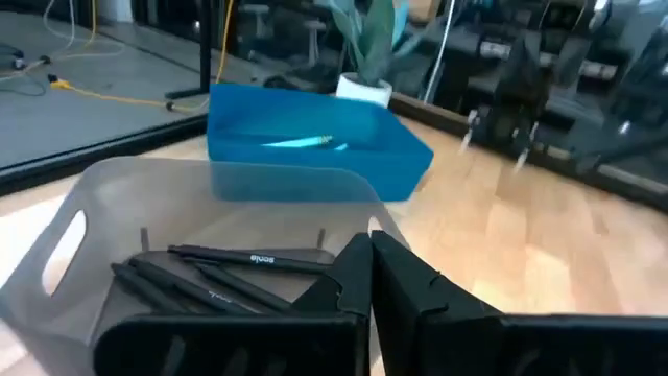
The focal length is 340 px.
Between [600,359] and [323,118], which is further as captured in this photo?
[323,118]

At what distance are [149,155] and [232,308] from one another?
24.9 cm

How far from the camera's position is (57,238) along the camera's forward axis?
0.183 m

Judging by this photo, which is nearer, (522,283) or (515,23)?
(522,283)

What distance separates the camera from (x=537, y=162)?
646 millimetres

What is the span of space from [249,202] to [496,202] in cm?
36.2

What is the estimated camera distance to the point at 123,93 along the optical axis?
2446mm

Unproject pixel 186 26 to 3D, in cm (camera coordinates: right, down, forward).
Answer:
(-165.1, -180.8, 366.8)

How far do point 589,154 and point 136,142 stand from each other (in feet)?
2.406

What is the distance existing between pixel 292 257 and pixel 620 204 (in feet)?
1.899

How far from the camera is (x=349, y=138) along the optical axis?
53.8cm

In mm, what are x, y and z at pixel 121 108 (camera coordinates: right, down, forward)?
(-1465, -570, 2278)

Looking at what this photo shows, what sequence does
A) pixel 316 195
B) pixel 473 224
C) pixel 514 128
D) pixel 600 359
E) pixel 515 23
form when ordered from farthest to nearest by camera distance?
pixel 514 128, pixel 515 23, pixel 473 224, pixel 316 195, pixel 600 359

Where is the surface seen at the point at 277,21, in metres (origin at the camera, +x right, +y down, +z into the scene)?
(-0.523, -1.485, 2.929)

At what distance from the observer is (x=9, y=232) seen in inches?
10.38

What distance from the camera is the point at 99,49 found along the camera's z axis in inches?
123.49

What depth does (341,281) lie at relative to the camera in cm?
7.2

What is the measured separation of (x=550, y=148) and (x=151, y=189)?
0.682 meters

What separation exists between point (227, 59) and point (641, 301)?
146.43 inches

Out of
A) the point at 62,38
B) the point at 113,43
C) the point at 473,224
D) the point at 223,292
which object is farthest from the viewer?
the point at 113,43

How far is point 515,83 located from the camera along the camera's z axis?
0.605 metres

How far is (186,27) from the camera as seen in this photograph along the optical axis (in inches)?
144.68
